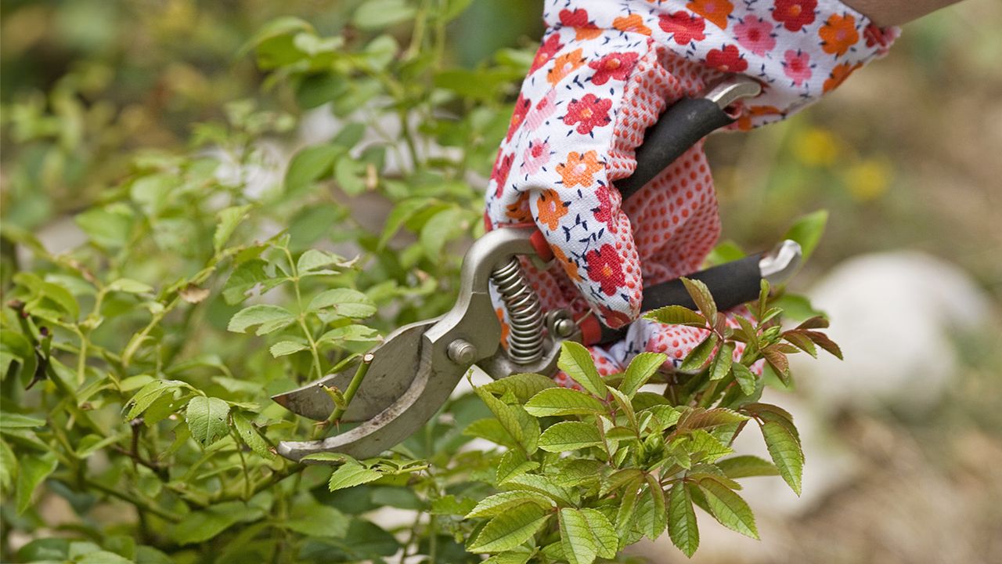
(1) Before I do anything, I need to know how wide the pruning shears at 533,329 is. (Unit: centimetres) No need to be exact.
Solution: approximately 5 centimetres
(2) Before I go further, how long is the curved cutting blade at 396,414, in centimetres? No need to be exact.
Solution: approximately 7 centimetres
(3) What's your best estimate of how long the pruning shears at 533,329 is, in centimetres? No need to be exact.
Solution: approximately 20 centimetres
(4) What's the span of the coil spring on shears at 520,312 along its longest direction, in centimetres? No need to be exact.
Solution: approximately 4 centimetres
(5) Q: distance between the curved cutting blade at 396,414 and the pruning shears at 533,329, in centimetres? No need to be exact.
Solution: approximately 6 centimetres
